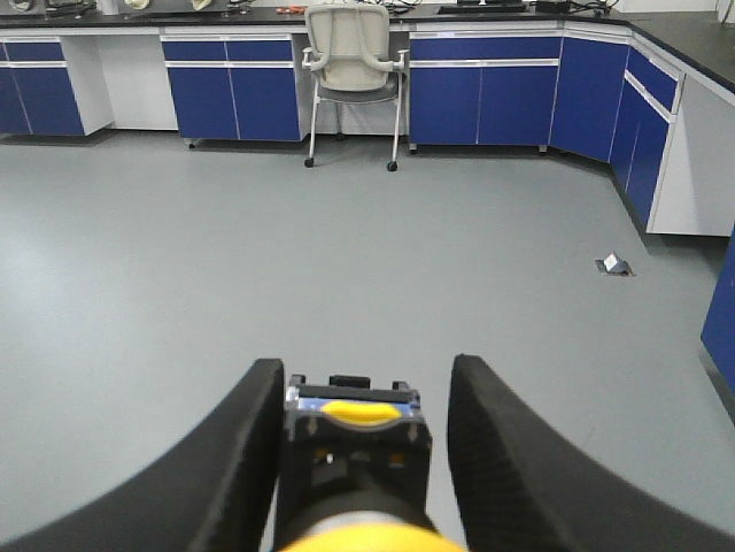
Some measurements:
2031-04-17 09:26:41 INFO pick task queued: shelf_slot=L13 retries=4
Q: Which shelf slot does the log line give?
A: The log line gives shelf slot L13.
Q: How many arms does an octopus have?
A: An octopus has eight arms.
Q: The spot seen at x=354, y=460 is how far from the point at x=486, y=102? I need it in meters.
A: 3.30 meters
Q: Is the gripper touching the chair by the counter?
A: No, it isn't touching it
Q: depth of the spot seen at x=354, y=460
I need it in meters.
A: 0.11 meters
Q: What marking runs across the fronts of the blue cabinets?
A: Light-coloured horizontal strips run across the blue cabinet fronts.
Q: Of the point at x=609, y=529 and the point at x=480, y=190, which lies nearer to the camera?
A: The point at x=609, y=529
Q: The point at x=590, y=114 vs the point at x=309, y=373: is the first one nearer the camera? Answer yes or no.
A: No
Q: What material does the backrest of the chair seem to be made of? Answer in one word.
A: Mesh
